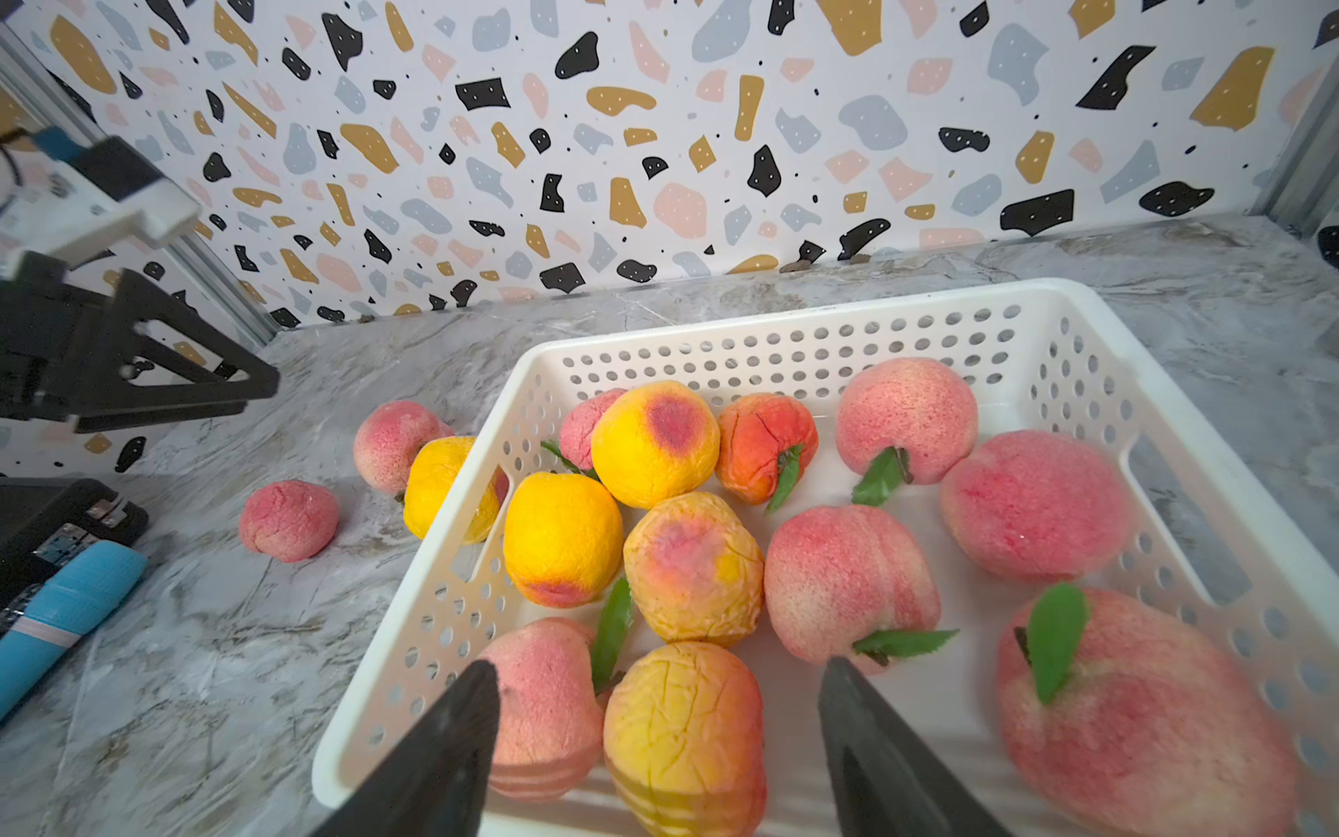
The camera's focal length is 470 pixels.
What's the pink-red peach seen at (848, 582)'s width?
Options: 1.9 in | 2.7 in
2.7 in
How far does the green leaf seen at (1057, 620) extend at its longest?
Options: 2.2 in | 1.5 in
1.5 in
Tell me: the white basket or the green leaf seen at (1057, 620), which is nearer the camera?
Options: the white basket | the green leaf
the green leaf
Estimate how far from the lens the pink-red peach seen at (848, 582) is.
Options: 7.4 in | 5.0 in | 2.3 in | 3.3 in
7.4 in
